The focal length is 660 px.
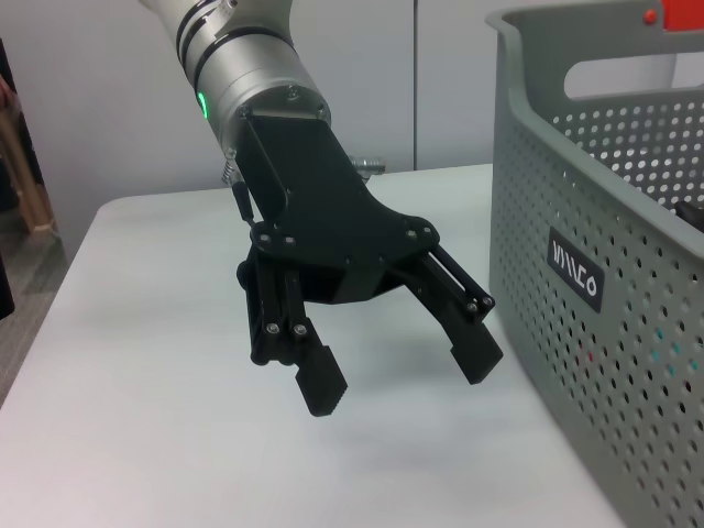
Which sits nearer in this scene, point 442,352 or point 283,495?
point 283,495

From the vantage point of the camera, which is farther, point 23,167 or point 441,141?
point 23,167

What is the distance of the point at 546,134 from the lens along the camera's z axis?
32.0cm

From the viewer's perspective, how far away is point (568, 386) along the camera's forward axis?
34.2 centimetres

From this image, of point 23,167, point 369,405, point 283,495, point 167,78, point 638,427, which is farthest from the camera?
point 23,167

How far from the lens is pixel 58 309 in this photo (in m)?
0.498

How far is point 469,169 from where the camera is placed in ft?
2.291

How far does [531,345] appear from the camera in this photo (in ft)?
1.271

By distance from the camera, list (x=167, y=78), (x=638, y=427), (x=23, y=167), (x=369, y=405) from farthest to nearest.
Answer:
(x=23, y=167), (x=167, y=78), (x=369, y=405), (x=638, y=427)

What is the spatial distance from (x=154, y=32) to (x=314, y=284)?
18.67 inches

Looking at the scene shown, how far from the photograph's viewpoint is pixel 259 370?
424 millimetres

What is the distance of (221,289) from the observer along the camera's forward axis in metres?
0.512

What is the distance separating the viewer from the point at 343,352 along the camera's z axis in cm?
43.6

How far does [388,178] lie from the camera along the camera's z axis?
68.7 centimetres

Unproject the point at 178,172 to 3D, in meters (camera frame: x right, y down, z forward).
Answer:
(-0.192, -0.103, 0.714)

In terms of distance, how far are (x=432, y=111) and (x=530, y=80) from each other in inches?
10.81

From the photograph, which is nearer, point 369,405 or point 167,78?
point 369,405

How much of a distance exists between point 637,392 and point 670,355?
32 mm

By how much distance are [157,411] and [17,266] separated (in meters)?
1.714

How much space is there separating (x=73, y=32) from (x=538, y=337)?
52.3cm

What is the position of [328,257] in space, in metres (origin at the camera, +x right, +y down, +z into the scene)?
(-0.012, -0.004, 0.264)

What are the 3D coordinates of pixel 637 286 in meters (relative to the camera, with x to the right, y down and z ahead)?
(0.109, 0.007, 0.264)

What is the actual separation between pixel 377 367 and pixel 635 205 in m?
0.212
